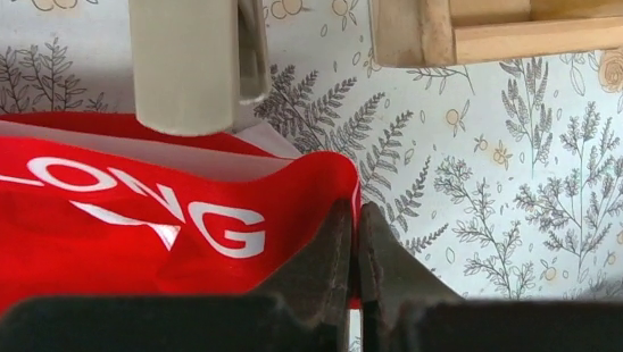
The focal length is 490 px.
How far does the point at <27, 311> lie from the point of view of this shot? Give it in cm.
around 3.6 centimetres
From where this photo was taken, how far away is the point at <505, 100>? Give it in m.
around 0.279 metres
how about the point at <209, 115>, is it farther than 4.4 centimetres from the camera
yes
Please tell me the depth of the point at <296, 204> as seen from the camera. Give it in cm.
around 15.1 centimetres
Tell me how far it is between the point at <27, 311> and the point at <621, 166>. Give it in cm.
around 36.4 centimetres
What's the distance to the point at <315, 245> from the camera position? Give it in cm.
around 10.4 centimetres
